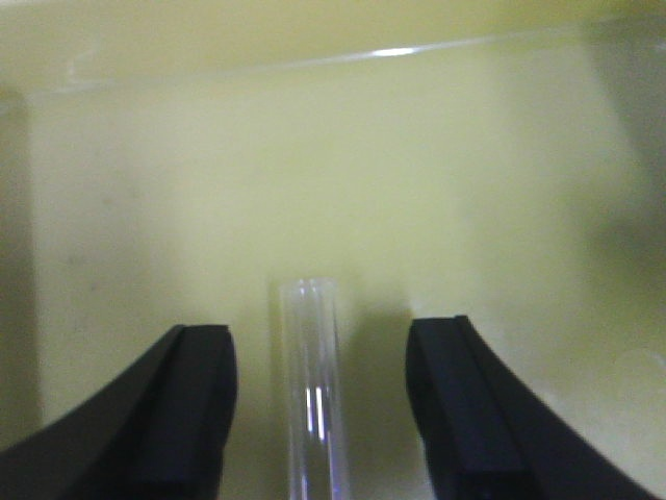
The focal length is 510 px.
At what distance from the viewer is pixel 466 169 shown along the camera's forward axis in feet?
0.495

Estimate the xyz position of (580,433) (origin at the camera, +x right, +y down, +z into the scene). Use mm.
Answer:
(62, 50, 126)

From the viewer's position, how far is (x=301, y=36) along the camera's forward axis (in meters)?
0.151

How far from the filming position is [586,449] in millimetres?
69

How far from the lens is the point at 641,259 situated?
142mm

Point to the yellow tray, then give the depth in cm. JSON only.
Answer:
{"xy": [468, 188], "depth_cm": 14.9}

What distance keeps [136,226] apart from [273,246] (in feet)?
0.129

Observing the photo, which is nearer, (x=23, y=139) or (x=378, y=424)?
(x=378, y=424)

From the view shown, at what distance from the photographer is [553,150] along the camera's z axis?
5.97 inches

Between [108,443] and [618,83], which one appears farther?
[618,83]

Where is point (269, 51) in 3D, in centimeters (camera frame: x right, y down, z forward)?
(-1.6, -5.3, 15.4)

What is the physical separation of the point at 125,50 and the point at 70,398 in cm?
9.5

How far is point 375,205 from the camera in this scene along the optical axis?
0.487ft

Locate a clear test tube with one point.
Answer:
(310, 396)

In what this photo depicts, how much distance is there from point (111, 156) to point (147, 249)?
0.100 feet

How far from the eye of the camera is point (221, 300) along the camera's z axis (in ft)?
0.467

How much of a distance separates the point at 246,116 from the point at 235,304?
0.187ft

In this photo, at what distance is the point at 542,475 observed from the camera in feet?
0.213

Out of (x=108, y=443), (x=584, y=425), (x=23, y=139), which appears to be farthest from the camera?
(x=23, y=139)
